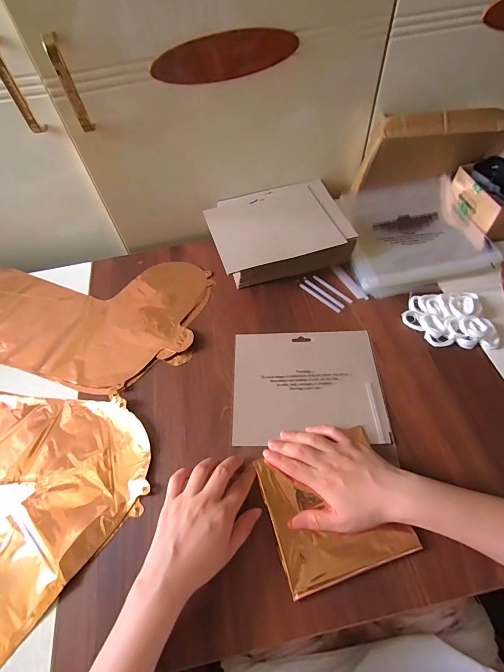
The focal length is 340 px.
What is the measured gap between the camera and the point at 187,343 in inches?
19.48

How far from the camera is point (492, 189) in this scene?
523mm

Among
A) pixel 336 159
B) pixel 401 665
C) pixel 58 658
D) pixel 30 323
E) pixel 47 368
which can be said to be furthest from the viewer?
pixel 336 159

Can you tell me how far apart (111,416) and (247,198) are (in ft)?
1.396

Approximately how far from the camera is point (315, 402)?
437 millimetres

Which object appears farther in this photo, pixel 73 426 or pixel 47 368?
pixel 47 368

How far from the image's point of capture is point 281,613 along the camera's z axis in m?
0.322

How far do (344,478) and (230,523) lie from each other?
12.6cm

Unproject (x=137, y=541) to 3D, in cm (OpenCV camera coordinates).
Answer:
(-12.5, 22.4, 36.4)

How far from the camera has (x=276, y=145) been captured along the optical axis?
0.830 m

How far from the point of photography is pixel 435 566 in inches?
13.21

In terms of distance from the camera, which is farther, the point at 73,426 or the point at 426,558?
the point at 73,426

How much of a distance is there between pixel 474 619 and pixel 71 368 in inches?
25.00

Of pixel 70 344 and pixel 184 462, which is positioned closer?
pixel 184 462

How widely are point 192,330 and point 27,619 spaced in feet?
1.185

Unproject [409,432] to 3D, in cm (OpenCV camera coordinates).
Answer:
(19.3, 11.8, 41.1)

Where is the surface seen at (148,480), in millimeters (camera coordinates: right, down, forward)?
(-121, 169, 393)

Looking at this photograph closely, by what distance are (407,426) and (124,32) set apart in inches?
45.86

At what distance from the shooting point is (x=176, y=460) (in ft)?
1.333

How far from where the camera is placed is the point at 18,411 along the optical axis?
457mm

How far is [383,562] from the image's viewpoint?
33.6 cm

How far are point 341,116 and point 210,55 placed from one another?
0.421m

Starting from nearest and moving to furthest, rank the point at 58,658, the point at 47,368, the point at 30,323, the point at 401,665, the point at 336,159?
1. the point at 58,658
2. the point at 401,665
3. the point at 47,368
4. the point at 30,323
5. the point at 336,159
